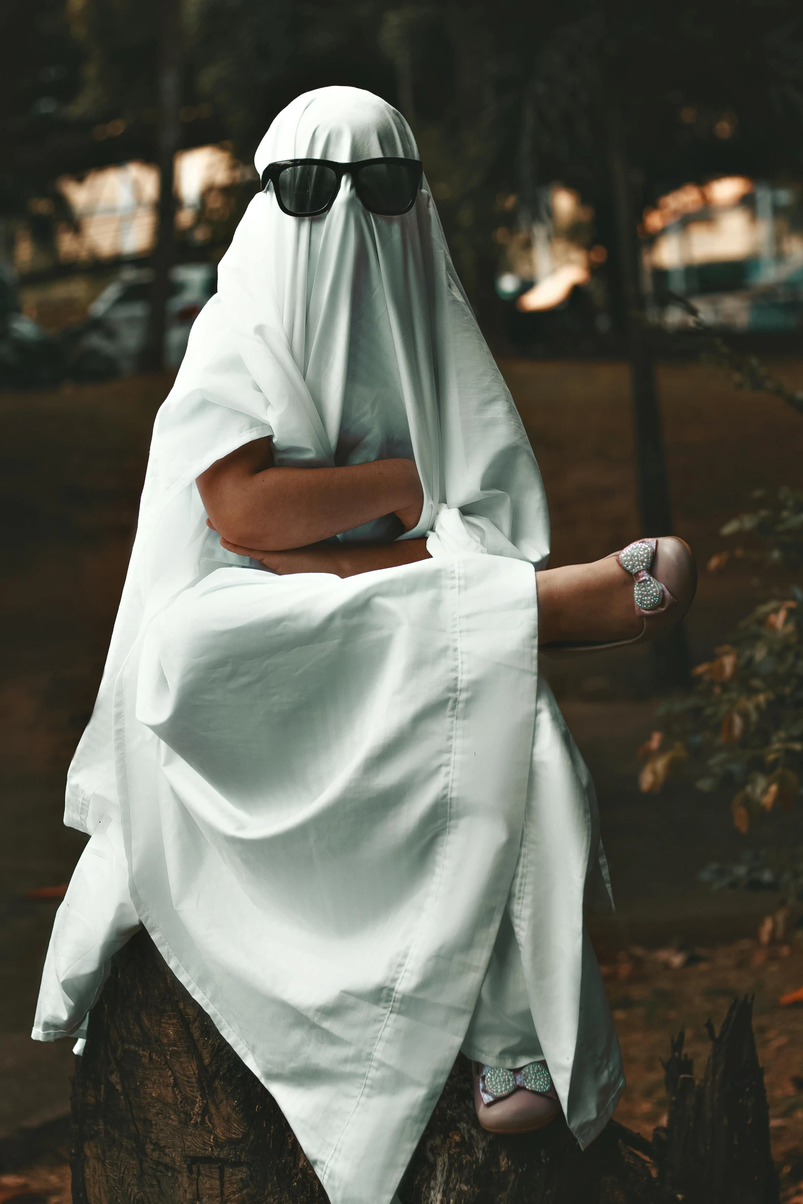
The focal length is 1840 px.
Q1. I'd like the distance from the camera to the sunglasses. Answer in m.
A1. 1.61

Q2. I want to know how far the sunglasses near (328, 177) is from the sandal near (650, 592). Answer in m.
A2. 0.46

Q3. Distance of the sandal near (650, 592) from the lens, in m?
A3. 1.52

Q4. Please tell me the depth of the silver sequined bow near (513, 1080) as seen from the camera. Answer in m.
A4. 1.56

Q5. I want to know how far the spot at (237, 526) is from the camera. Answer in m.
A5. 1.60

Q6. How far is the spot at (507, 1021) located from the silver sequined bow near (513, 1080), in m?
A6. 0.05

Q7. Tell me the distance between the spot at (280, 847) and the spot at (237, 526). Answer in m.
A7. 0.28

